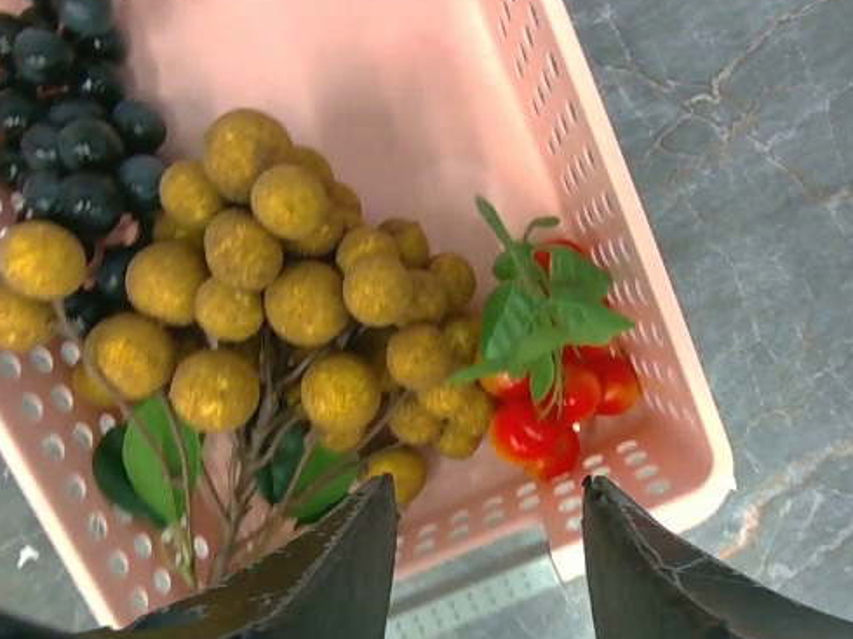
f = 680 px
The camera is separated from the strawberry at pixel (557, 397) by twenty-four centimetres.
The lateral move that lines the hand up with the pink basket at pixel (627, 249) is four centimetres right.
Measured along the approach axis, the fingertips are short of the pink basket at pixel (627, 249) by nine centimetres.
